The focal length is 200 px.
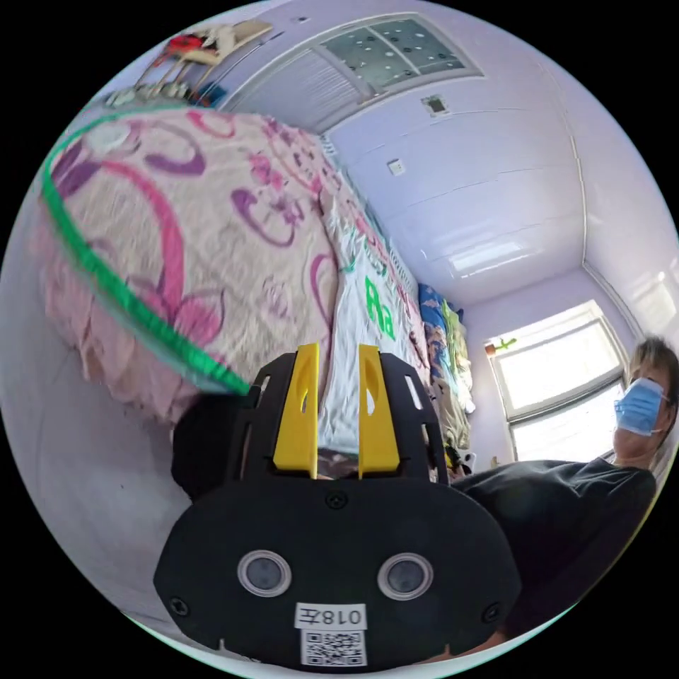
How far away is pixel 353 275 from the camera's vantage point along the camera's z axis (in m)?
0.58

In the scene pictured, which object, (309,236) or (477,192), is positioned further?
(477,192)

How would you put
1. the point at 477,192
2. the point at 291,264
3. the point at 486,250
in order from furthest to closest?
the point at 486,250, the point at 477,192, the point at 291,264

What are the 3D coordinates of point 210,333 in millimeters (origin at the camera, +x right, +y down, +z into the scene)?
(-143, -14, 189)

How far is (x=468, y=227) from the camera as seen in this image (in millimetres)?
1547

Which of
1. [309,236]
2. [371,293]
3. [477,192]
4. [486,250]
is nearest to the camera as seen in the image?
[309,236]

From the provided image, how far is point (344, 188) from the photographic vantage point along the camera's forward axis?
90.1 centimetres

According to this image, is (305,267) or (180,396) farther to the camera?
(305,267)

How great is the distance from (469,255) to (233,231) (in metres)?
2.35

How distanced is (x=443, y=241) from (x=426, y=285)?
537 mm

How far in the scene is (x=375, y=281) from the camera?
2.596 feet

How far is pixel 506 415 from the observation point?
1503 mm

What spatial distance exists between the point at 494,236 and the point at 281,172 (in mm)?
2220

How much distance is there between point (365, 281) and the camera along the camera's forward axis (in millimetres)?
681

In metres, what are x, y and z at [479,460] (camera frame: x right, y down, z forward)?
(1.258, 1.040, 1.376)

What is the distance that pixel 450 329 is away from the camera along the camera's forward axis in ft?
5.61

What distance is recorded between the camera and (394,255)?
1595 millimetres

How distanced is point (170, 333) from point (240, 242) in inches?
5.97

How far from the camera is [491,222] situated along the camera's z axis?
4.687 ft

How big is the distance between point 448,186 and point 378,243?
3.612ft

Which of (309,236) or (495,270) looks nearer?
(309,236)

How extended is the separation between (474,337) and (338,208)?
2159 mm

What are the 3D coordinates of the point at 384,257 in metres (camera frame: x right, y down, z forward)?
(0.261, -0.549, 1.137)
